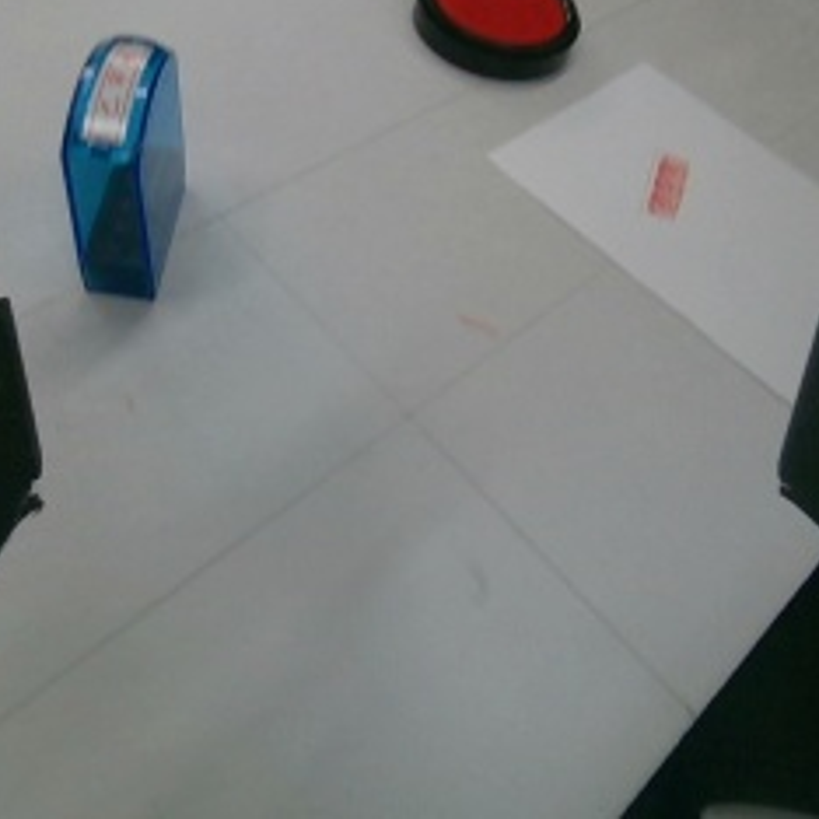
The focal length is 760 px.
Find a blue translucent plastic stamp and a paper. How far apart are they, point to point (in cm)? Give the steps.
Blue translucent plastic stamp: at (124, 134), depth ≈ 18.3 cm
Paper: at (694, 208), depth ≈ 28.4 cm
Offset in the image plane ≈ 18.3 cm
Depth offset = 28.4 - 18.3 = 10.1 cm
Total distance = sqrt(offset in the image plane^2 + depth offset^2) = sqrt(18.3^2 + 10.1^2) = 20.9 cm
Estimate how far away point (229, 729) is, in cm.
17.1
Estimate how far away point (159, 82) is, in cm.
19.3
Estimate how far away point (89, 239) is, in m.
0.204
